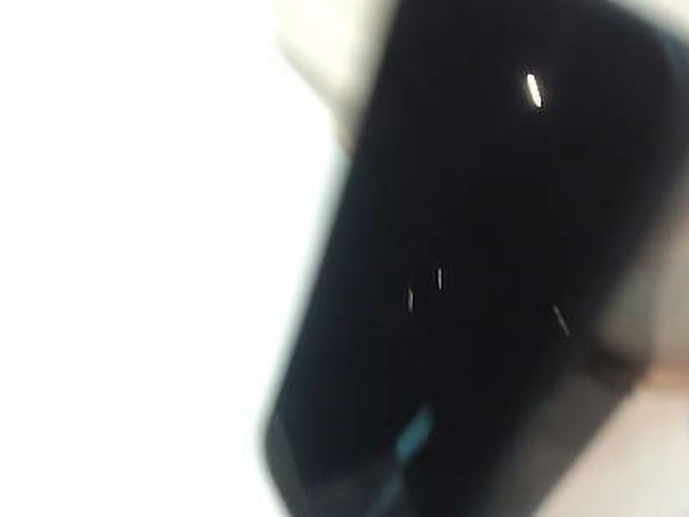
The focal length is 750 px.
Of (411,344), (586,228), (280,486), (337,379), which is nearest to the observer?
(586,228)

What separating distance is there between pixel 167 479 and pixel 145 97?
0.589ft

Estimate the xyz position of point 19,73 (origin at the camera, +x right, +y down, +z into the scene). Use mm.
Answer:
(-192, -109, 464)

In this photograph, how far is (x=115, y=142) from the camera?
0.377 meters

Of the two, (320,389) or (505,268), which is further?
(320,389)

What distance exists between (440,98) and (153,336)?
205 mm

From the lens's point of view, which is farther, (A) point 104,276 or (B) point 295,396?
(A) point 104,276

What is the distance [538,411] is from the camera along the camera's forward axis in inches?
5.90

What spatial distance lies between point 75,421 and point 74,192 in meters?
0.118

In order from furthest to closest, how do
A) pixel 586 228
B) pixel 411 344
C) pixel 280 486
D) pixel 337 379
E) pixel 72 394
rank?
pixel 72 394 → pixel 280 486 → pixel 337 379 → pixel 411 344 → pixel 586 228

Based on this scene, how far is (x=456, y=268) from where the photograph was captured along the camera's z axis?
0.159 m

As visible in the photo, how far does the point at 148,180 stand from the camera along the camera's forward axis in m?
0.352

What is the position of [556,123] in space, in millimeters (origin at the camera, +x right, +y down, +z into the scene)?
(38, -24, 135)

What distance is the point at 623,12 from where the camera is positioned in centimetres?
12.6

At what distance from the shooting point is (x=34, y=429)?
36.7 cm

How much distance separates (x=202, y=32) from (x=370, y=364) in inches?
8.53

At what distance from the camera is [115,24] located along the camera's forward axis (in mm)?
401

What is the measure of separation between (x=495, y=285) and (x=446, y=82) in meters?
0.043

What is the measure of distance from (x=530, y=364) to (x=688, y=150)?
5.0 cm

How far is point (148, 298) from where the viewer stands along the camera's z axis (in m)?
0.332

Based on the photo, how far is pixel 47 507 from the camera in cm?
34.5

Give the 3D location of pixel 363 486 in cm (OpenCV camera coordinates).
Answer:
(0.5, 5.9, 19.2)

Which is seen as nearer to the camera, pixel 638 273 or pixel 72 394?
pixel 638 273
